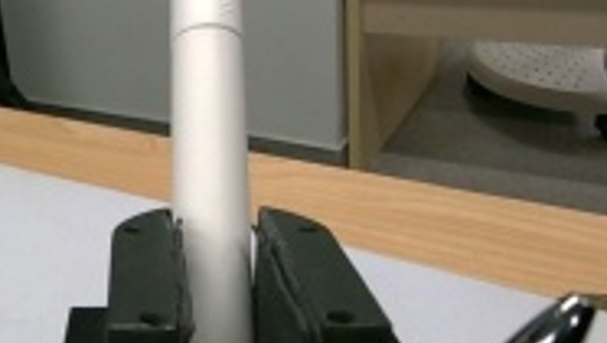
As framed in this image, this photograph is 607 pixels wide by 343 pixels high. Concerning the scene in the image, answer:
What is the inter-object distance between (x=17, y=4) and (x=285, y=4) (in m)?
0.71

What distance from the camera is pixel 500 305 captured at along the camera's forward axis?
0.28 metres

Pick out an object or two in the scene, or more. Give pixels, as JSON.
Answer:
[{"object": "white pen", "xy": [213, 142]}]

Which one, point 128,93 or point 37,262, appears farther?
point 128,93

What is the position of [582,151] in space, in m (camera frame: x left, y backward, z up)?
(-0.572, -1.658, 0.036)

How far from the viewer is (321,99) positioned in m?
1.55

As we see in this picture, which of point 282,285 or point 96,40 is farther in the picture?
point 96,40

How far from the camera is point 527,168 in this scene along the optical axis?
160.4 cm

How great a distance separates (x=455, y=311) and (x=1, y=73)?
4.571ft

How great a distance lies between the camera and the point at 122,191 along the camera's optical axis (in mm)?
406

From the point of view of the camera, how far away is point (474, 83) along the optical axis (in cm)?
200.2

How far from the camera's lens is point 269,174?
41.9 centimetres

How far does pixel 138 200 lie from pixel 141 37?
1.35 meters

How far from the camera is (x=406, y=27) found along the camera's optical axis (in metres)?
1.45

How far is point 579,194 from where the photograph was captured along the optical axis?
4.964ft

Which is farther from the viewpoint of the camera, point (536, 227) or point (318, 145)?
point (318, 145)

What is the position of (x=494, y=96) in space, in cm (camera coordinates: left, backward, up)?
(-45.7, -192.0, 18.2)

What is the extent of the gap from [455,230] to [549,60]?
1597 millimetres
